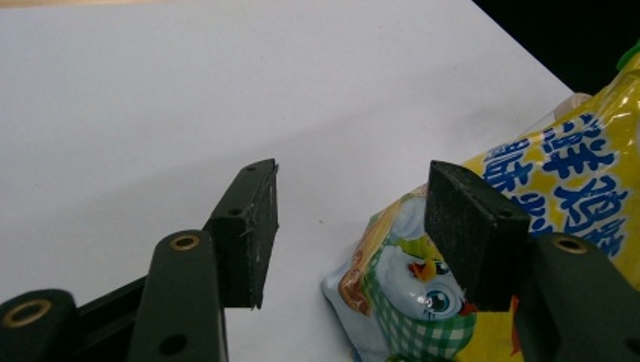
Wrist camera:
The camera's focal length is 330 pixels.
Query: depth check: pixel [400, 154] beyond pixel [65, 86]?
a. Yes
b. No
Result: a
Query: Which is further off, pixel [440, 17] or pixel [369, 70]?
a. pixel [369, 70]
b. pixel [440, 17]
Result: b
Query: How far apart, point to point, are pixel [369, 70] and pixel [440, 17]?
a. 23.2 cm
b. 11.6 cm
Result: a
Query: What's farther from the viewpoint: pixel [385, 52] or pixel [80, 168]?
a. pixel [80, 168]
b. pixel [385, 52]
Result: b
